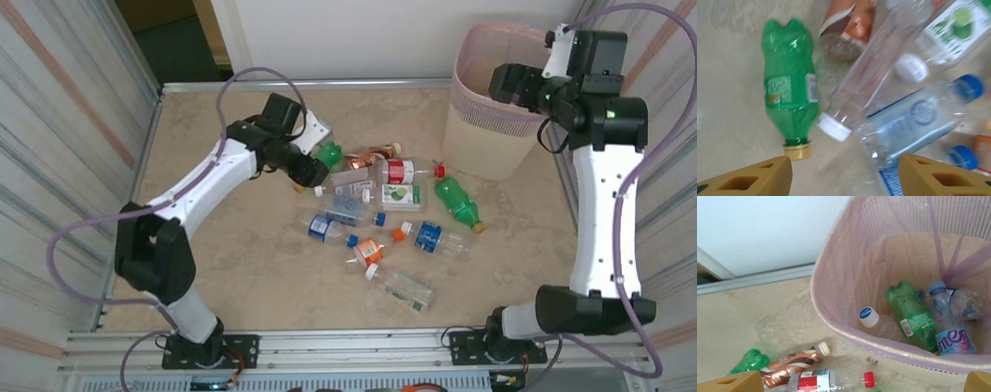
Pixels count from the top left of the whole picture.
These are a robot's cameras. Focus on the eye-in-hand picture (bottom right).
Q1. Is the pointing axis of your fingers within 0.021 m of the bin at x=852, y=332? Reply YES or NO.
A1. NO

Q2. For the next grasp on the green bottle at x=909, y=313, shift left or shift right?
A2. right

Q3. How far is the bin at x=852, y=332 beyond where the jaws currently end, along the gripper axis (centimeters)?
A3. around 10.5 cm

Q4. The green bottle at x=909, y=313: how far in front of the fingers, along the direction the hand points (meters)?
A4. around 0.271 m

